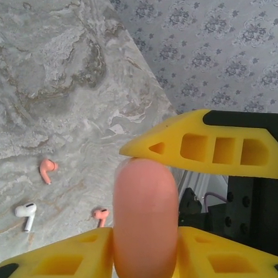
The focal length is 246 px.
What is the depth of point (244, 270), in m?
0.064
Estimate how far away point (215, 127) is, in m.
0.090
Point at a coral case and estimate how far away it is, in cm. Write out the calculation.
Location: (145, 210)
Edge pixels: (113, 226), (177, 226)
Apparent size = 177 - 113 = 64 px
Actual size: about 2.0 cm
Distance from the camera = focal length * actual size / apparent size = 246 * 2.0 / 64 = 7.7 cm
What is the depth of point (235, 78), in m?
0.606
